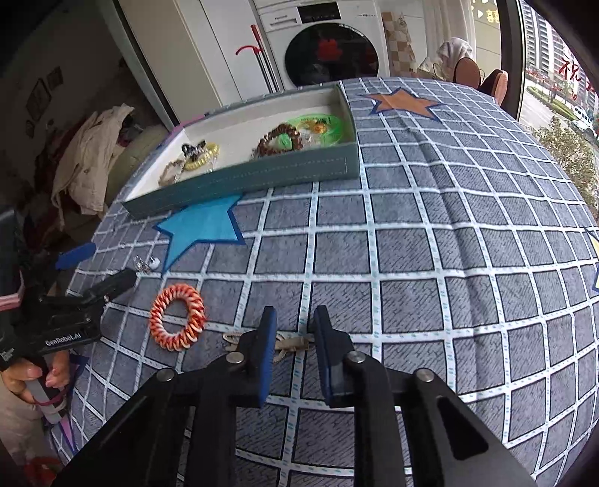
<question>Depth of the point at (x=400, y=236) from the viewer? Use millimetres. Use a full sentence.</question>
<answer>From the viewpoint of this photo, the point at (x=400, y=236) is 148 mm away.</answer>
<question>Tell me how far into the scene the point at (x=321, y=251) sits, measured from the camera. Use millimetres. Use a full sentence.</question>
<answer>The camera is separated from the point at (x=321, y=251) by 160 mm.</answer>
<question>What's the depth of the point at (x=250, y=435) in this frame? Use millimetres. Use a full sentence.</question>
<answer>The distance from the camera to the point at (x=250, y=435) is 101 mm.</answer>
